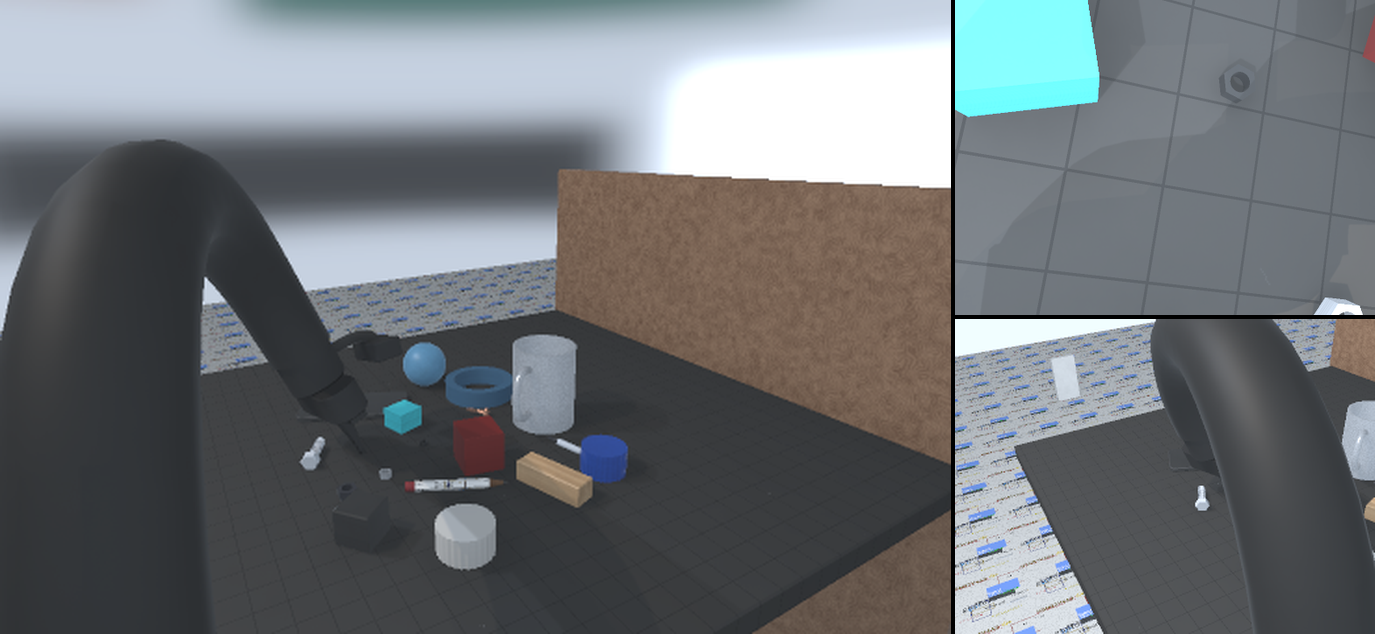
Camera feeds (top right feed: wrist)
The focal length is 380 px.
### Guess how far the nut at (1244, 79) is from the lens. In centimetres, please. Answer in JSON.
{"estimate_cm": 11.6}

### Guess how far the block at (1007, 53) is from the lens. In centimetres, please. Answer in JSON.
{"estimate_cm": 8.1}

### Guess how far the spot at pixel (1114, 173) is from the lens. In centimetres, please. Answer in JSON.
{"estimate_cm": 10.9}

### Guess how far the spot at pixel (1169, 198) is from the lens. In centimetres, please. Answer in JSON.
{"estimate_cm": 11.2}

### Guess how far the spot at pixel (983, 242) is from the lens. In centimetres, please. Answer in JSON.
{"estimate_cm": 10.2}

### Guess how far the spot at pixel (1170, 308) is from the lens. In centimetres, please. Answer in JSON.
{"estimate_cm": 11.0}

